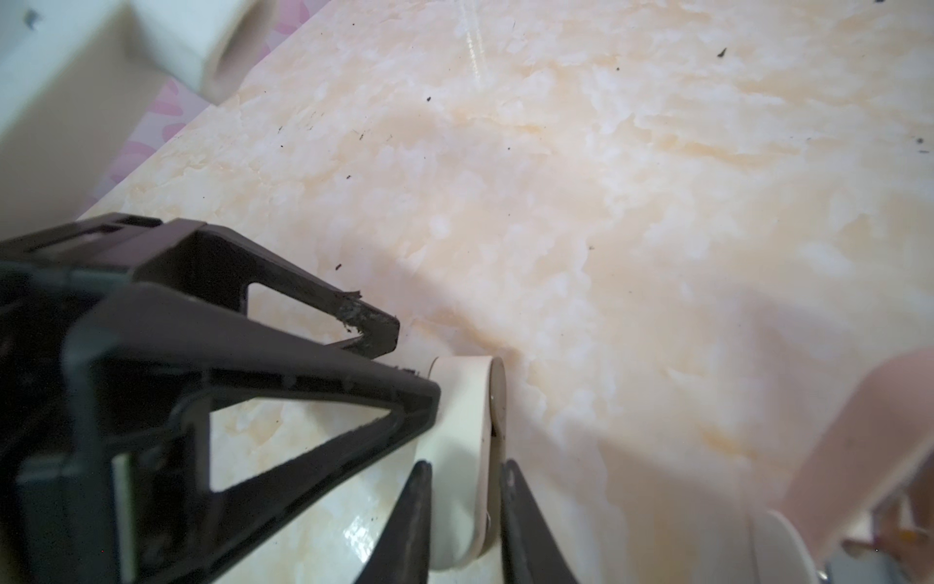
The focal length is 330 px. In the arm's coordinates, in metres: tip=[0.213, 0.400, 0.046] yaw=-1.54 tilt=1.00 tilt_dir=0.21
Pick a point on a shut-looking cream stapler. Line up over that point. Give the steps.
Shut-looking cream stapler: at (462, 404)
Going straight down, the gripper lands at: (464, 479)
Gap right in the picture ~ 0.000 m
Gap up in the picture ~ 0.021 m
Picture right, in the arm's axes = (cos(yaw), sin(yaw)) = (cos(-1.54), sin(-1.54)) = (0.031, -1.000)
Picture up, in the arm's axes = (-sin(yaw), cos(yaw)) = (1.000, 0.031)
Move = gap right * picture right + gap up * picture up = 0.000 * (0.031, -1.000) + 0.021 * (1.000, 0.031) = (0.021, 0.001) m
Goal = tip + move = (0.213, 0.400) + (0.021, 0.001) = (0.234, 0.401) m
Length of the move = sqrt(0.021**2 + 0.001**2) = 0.021 m
Lined up before the move (within 0.02 m)? 0.021 >= 0.02, so no
